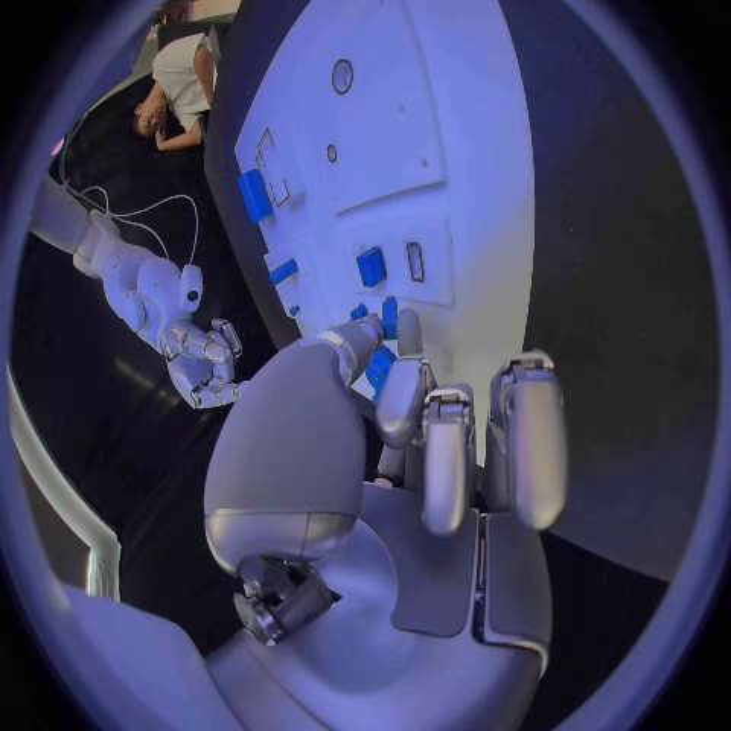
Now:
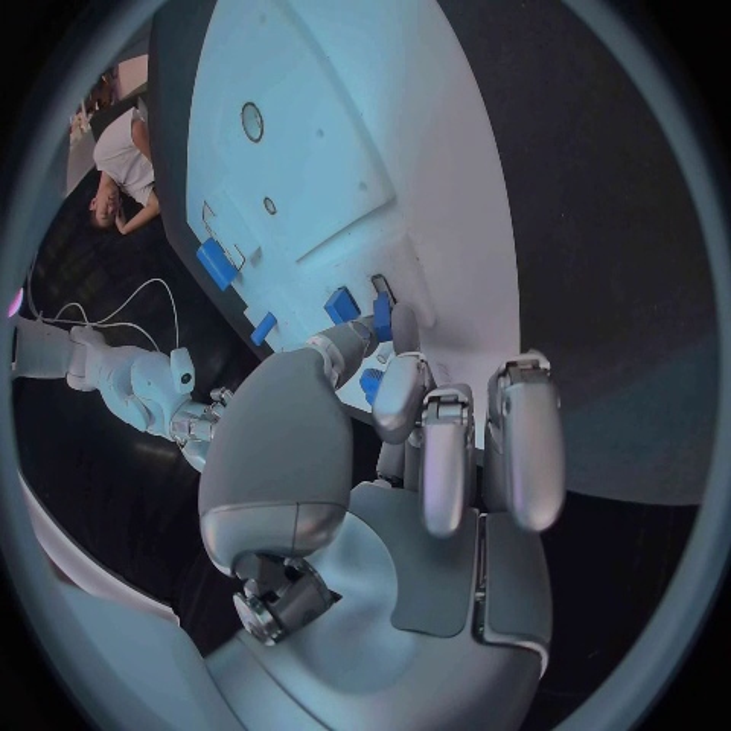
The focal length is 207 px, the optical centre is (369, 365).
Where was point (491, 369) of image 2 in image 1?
[493, 370]
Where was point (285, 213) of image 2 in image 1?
[344, 165]
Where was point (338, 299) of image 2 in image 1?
[371, 256]
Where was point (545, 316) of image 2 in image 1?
[549, 324]
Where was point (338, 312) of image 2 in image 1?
[369, 267]
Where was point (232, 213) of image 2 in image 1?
[289, 151]
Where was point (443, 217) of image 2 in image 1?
[482, 211]
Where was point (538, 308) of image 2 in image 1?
[544, 315]
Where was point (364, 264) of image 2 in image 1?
[404, 231]
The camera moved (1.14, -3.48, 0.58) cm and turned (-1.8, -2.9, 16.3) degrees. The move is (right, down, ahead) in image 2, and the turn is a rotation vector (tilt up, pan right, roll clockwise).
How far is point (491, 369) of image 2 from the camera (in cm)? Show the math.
In image 1: (493, 370)
Lens distortion: too large to triangulate
Depth ≈ 13.7 cm
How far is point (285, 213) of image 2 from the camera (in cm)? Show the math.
In image 1: (344, 165)
Lens distortion: too large to triangulate
Depth ≈ 12.6 cm
